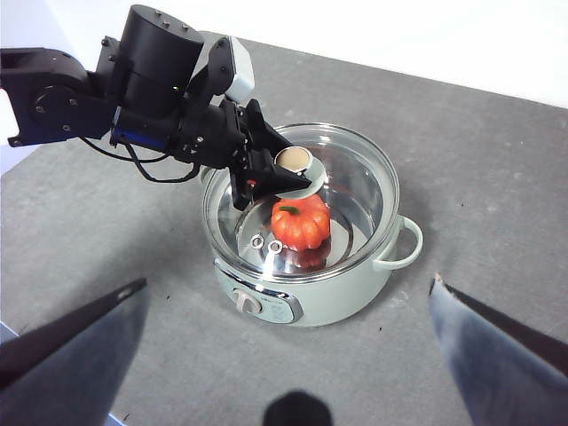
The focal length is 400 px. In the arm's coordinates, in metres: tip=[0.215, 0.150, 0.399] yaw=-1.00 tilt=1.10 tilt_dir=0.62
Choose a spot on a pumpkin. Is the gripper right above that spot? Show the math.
Pumpkin: at (301, 222)
Spot straight below the gripper: below the picture
Error right in the picture ~ -0.008 m
Error up in the picture ~ 0.255 m
Picture right, in the arm's axes = (cos(yaw), sin(yaw)) = (cos(-1.00), sin(-1.00)) = (0.540, -0.841)
Picture up, in the arm's axes = (-sin(yaw), cos(yaw)) = (0.841, 0.540)
Move = error right * picture right + error up * picture up = -0.008 * (0.540, -0.841) + 0.255 * (0.841, 0.540) = (0.210, 0.144) m
Goal = tip + move = (0.215, 0.150) + (0.210, 0.144) = (0.425, 0.294) m
Distance to move = sqrt(0.210**2 + 0.144**2) = 0.255 m
Lined up (within 0.02 m)? 0.255 >= 0.02, so no
